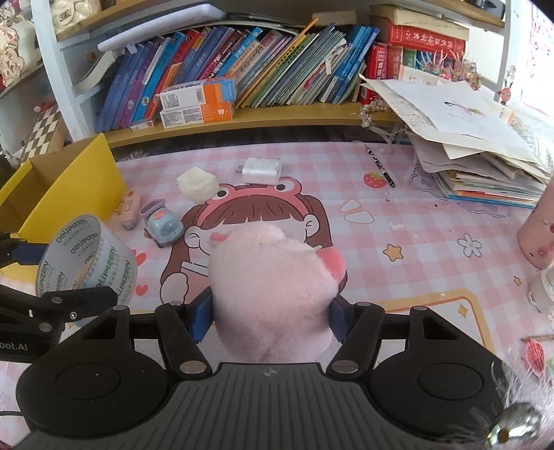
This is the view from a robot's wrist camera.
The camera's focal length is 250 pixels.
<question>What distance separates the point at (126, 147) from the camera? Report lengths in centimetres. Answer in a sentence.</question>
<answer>Along the camera's viewing axis, the point at (126, 147) is 54.1 centimetres out.</answer>
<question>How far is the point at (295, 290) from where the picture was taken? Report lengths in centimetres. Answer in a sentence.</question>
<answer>In camera coordinates, the point at (295, 290) has a depth of 10.8 centimetres.</answer>
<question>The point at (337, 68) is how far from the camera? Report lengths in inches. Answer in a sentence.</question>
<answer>The range from the camera to the point at (337, 68) is 17.2 inches.</answer>
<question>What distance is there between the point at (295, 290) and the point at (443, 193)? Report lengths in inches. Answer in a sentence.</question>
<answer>In the real scene, the point at (295, 290) and the point at (443, 193) are separated by 14.7 inches, point to point.</answer>
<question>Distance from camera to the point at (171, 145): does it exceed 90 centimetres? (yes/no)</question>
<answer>no</answer>
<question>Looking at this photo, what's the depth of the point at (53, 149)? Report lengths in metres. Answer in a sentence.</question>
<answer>The range from the camera to the point at (53, 149) is 0.420 metres.</answer>
